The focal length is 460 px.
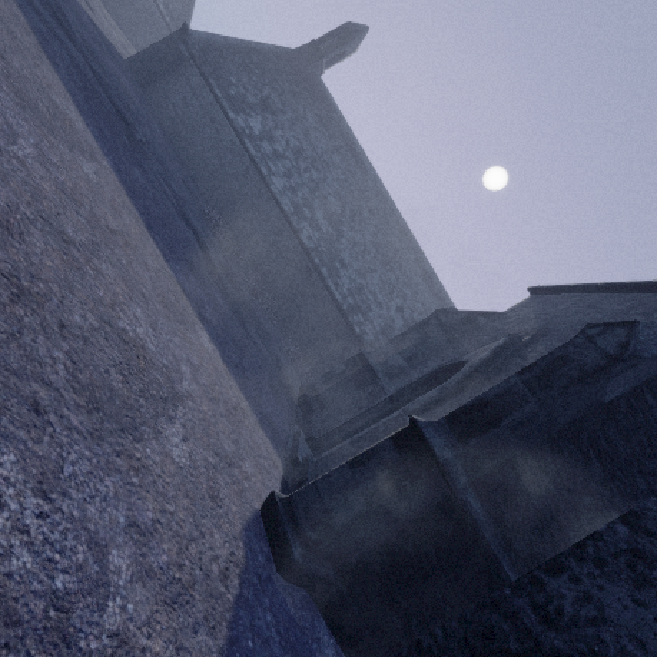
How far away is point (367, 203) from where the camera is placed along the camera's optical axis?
25.4 meters

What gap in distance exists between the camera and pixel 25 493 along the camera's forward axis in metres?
2.74

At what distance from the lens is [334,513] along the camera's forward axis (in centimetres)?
574

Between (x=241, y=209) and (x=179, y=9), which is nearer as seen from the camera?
(x=241, y=209)

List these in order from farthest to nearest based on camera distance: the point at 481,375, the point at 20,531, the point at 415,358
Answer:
the point at 415,358 → the point at 481,375 → the point at 20,531

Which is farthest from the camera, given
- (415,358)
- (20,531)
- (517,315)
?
(415,358)

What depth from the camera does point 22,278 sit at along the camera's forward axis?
379cm

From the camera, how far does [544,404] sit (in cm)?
580

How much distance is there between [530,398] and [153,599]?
4.57 metres

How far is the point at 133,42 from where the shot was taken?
2992 cm

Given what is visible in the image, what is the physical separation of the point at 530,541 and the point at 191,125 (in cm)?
2078

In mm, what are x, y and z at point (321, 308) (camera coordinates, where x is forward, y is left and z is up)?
(21128, 338, 1008)

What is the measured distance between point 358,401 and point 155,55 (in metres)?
18.7

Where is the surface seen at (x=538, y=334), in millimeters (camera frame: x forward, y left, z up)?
(9836, -4479, -80)

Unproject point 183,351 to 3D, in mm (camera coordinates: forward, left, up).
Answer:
(6688, 2103, -305)

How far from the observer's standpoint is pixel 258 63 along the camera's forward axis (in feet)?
76.2

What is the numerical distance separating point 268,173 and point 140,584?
64.8ft

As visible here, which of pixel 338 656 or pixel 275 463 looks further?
pixel 275 463

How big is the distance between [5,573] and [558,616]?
4.26 m

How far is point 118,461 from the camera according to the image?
149 inches

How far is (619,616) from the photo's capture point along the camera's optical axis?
393 cm

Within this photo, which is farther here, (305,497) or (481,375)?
(481,375)

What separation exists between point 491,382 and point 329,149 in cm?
1969
